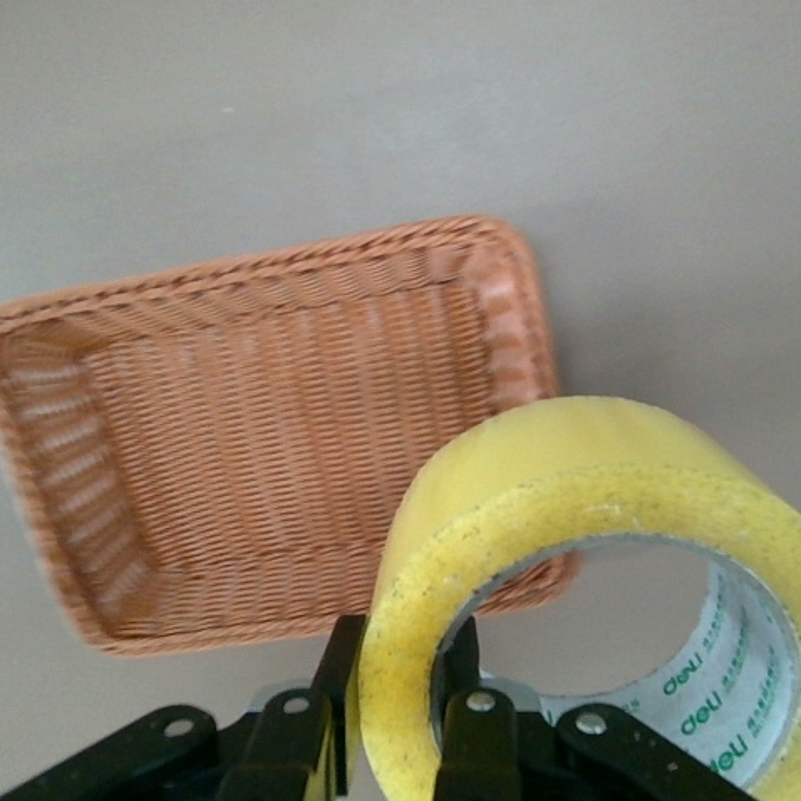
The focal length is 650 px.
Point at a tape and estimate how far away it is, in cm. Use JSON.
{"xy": [764, 694], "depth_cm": 15.0}
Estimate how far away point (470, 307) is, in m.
0.423
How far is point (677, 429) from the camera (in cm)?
14.5
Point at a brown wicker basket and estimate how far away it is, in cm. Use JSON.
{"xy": [217, 426], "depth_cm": 45.4}
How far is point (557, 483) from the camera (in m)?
0.122
